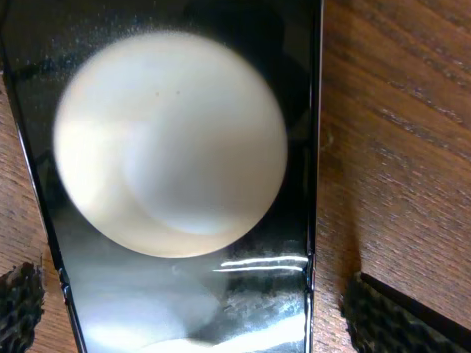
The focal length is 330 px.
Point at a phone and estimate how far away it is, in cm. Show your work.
Position in the image: (224, 299)
Edge pixels: (30, 172), (317, 172)
Span in the image = 317 - 30 = 287 px
Physical span ≈ 8.3 cm
Distance = focal length × physical span / span in the image = 330 × 8.3 / 287 = 9.5 cm
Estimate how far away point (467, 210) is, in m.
0.098
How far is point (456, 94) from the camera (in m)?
0.088
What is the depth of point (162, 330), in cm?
11.1
